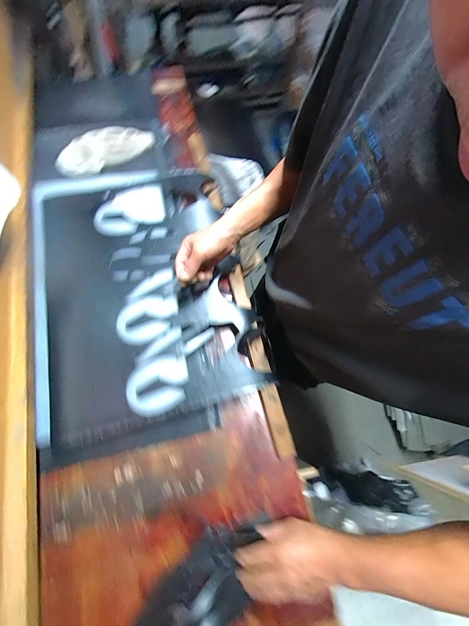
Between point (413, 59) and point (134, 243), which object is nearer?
point (413, 59)

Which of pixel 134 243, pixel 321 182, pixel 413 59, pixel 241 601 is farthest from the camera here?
pixel 134 243

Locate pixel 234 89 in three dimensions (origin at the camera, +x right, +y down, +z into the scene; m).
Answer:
(-0.001, -1.585, 1.737)

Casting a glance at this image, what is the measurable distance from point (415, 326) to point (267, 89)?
2.293m

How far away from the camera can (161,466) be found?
0.463 metres

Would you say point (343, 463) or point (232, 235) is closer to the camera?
point (232, 235)

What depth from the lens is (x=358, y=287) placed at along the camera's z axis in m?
0.260

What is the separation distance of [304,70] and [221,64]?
0.617m

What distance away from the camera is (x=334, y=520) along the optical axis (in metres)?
0.879

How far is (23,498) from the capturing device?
0.403 metres

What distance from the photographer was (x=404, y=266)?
20.9 cm

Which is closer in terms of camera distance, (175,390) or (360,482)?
(175,390)

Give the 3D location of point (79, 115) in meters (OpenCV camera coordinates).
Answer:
(-0.486, -0.619, 0.771)

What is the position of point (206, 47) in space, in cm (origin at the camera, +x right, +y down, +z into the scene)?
(-20.0, -187.1, 173.2)

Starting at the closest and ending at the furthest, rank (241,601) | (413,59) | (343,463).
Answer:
(413,59), (241,601), (343,463)

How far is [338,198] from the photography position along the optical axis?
0.256 meters

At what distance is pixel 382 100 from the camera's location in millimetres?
197

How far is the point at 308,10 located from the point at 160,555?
2797mm

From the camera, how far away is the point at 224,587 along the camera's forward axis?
0.386 m

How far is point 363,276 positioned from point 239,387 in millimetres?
320

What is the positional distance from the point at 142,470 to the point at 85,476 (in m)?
0.106

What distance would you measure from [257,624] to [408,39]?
749 mm

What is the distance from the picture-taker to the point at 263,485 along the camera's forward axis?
0.461 m
